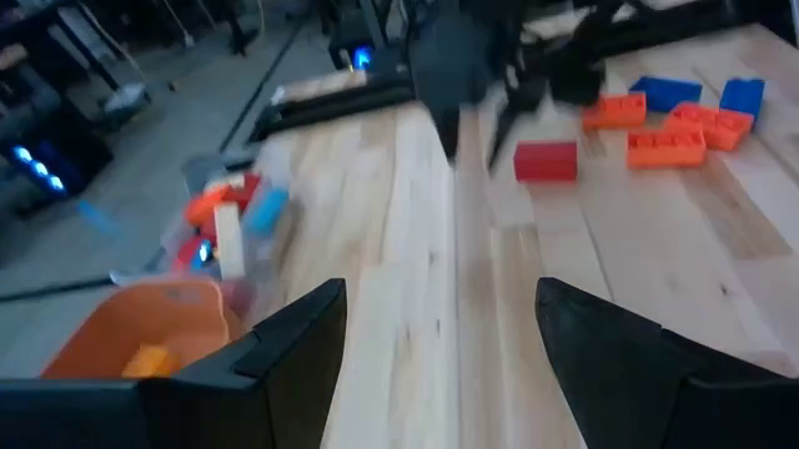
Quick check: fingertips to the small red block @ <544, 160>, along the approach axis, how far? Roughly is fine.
~314 mm
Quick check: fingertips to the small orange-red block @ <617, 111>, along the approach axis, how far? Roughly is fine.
~362 mm
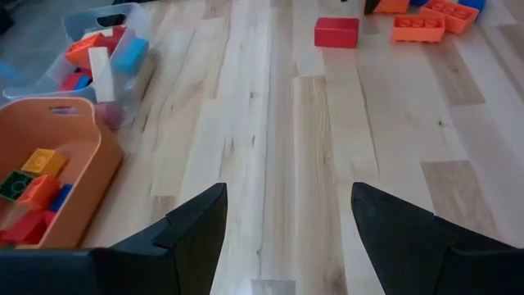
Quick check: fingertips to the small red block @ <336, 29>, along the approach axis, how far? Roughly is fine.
~319 mm
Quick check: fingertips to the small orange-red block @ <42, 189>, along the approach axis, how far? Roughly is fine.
~155 mm
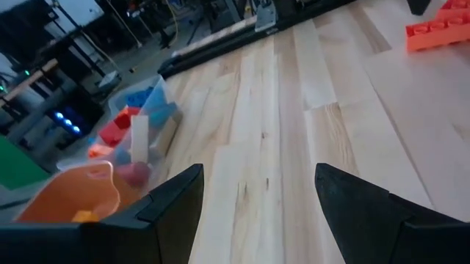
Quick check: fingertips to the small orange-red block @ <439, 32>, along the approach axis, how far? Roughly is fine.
~208 mm
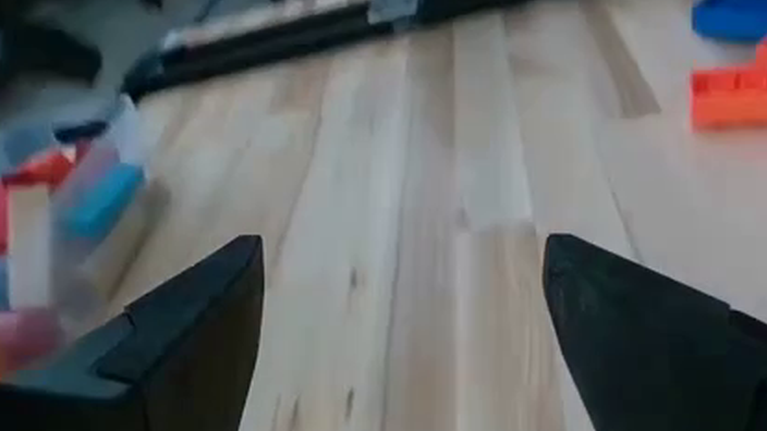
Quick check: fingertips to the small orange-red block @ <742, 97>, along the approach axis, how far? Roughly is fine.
~224 mm
